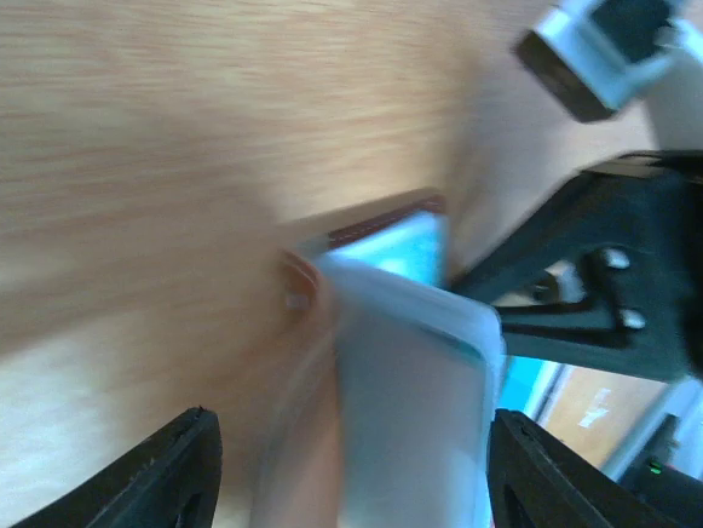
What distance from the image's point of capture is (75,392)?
0.113m

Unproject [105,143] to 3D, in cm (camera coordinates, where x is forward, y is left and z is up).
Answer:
(10.6, 5.5, 2.7)

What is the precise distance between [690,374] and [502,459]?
95 millimetres

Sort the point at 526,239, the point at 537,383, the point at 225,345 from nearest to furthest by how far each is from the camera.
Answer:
the point at 225,345
the point at 526,239
the point at 537,383

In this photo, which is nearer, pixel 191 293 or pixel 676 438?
pixel 191 293

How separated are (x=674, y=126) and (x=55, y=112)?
0.185 meters

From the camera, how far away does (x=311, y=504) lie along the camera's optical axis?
0.507 feet

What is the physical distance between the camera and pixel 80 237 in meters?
0.107

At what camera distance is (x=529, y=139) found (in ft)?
0.727

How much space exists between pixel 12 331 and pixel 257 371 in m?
0.066

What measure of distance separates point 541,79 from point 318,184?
9.5 centimetres

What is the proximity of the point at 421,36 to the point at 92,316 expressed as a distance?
135mm

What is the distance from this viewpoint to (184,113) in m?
0.116

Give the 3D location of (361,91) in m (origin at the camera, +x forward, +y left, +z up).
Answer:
(0.150, -0.003, 0.055)

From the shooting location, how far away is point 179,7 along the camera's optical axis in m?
0.110

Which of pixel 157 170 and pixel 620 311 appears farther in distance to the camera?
pixel 620 311

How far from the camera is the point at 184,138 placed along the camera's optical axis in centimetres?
11.7

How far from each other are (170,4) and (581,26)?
117 millimetres

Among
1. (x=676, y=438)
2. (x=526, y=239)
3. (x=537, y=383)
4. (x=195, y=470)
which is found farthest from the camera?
(x=676, y=438)

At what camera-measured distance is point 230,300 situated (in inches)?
5.34

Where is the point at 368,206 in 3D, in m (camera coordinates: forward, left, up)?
(0.163, -0.006, 0.020)

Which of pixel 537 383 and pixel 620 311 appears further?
pixel 537 383

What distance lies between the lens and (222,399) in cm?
14.1
